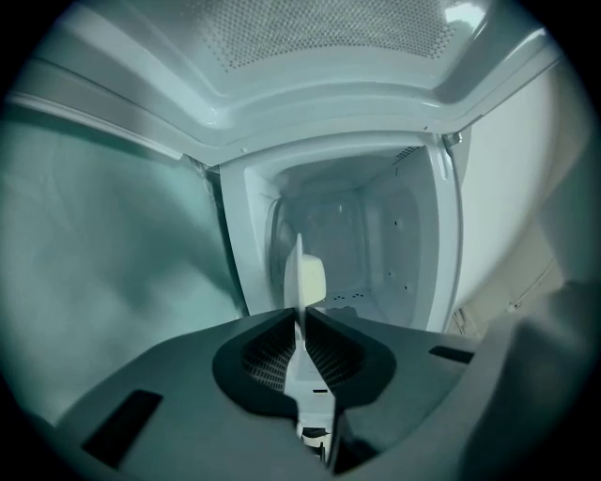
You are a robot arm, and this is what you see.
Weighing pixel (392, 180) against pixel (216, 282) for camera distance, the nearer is pixel (216, 282).
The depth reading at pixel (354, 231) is 36.6 centimetres.
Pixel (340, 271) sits 38.7 centimetres from the camera.
